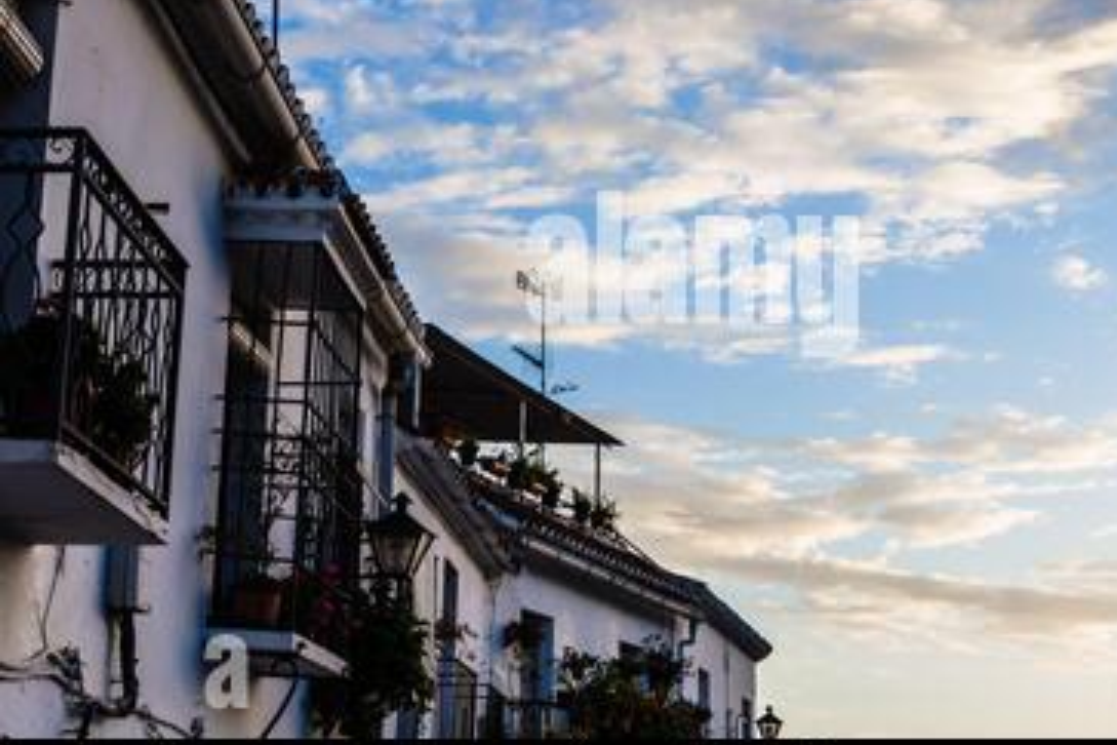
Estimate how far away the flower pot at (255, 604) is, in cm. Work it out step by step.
Edge pixels: (259, 576), (259, 627)
Actual size ≈ 26.6 cm
Size in pixels = 627 - 576 = 51 px
Focal length ≈ 2160 px
Distance from the camera = focal length · actual size / size in pixels = 2160 · 26.6 / 51 = 1126.6 cm
